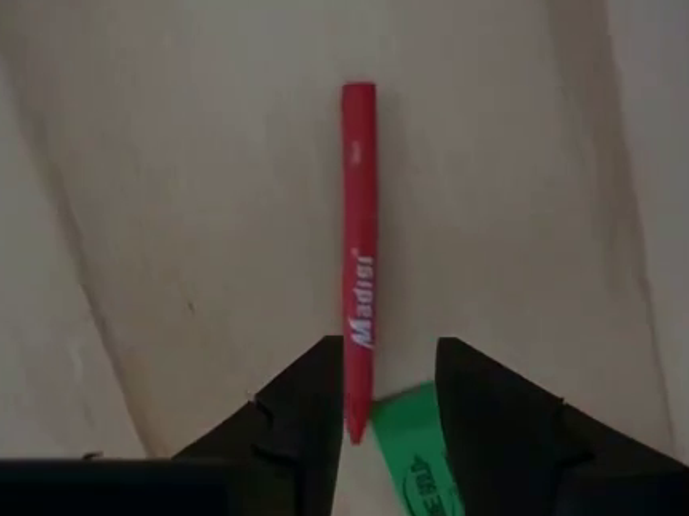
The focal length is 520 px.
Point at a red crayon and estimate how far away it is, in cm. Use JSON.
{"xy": [358, 256], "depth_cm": 12.7}
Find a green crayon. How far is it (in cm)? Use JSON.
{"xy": [418, 470], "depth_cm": 14.0}
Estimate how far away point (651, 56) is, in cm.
12.6
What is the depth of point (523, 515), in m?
0.07
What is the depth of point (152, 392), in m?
0.14
